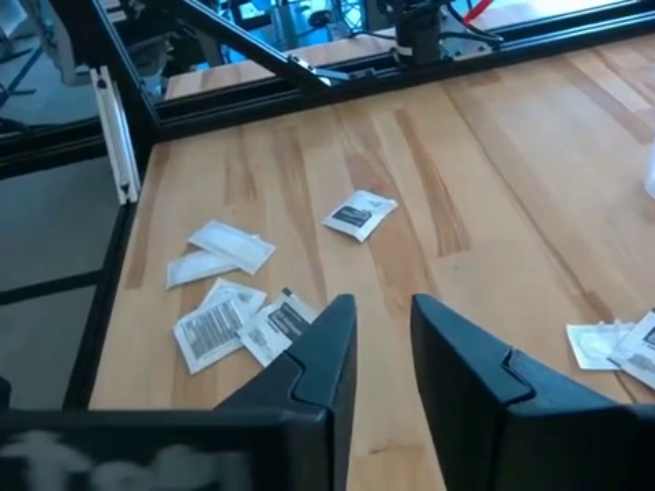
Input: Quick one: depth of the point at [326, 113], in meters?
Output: around 0.550 meters
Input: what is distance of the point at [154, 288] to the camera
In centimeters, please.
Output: around 40.0 centimeters
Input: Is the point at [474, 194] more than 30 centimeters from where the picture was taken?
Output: yes
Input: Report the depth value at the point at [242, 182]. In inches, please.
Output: around 19.1 inches
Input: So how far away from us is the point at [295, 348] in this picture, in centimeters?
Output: around 7.6 centimeters
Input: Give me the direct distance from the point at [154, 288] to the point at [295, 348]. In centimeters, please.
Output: around 35.6 centimeters
